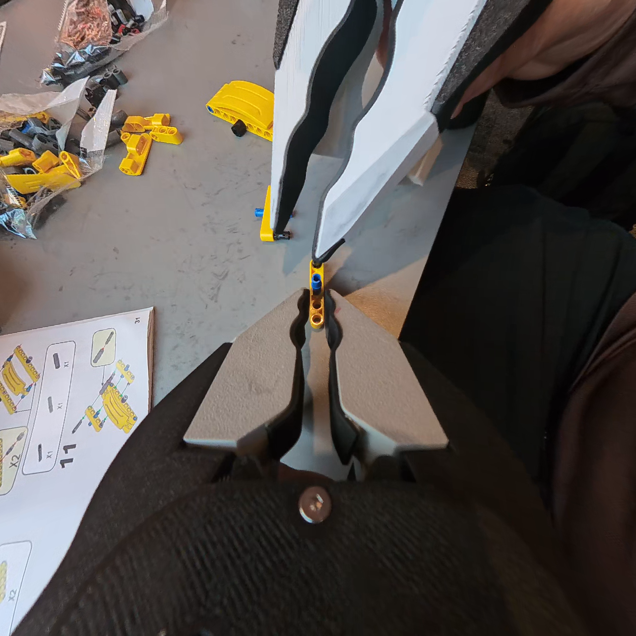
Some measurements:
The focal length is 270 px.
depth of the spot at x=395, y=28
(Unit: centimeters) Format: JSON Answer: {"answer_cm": 8.6}
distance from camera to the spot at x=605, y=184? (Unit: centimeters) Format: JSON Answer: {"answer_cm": 50.7}
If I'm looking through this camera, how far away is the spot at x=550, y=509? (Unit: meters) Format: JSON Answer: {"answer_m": 0.191}
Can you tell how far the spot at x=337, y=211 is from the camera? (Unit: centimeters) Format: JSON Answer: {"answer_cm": 10.7}
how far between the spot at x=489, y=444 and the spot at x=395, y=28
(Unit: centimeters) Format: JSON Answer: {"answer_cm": 12.6}
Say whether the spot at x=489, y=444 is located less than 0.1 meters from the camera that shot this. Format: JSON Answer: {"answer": true}
